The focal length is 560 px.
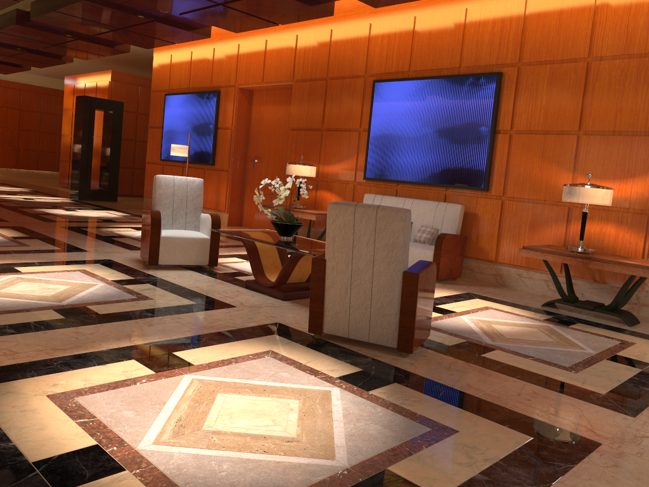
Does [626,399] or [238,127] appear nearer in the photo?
[626,399]

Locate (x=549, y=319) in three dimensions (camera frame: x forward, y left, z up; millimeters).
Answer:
(5216, -2087, -912)

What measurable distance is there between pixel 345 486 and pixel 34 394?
1.50 m

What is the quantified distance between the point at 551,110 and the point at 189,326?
4793 mm

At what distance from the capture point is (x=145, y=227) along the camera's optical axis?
235 inches

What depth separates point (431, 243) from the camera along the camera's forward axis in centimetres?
710

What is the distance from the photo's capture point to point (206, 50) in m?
11.2

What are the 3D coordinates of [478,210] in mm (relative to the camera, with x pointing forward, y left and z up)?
(7043, -1935, 128)

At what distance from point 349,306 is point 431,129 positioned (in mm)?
4351

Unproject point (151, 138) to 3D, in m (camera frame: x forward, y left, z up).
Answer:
(12.70, 3.90, 1.86)

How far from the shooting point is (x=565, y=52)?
20.7 ft

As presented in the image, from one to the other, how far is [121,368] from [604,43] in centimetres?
577

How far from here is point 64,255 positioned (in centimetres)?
610

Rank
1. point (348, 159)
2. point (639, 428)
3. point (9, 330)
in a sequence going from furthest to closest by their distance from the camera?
point (348, 159), point (9, 330), point (639, 428)

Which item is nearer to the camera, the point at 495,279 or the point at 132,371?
the point at 132,371

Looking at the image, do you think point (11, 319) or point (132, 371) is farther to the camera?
point (11, 319)

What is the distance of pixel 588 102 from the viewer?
6.14 metres

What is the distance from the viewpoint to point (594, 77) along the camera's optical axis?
610 centimetres

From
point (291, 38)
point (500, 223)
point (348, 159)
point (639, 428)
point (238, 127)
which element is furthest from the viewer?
point (238, 127)

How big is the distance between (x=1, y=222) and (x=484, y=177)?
6840 mm

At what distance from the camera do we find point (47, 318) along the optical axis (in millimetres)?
3736

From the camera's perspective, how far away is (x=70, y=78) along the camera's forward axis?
57.7ft

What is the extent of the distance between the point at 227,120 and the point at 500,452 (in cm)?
918
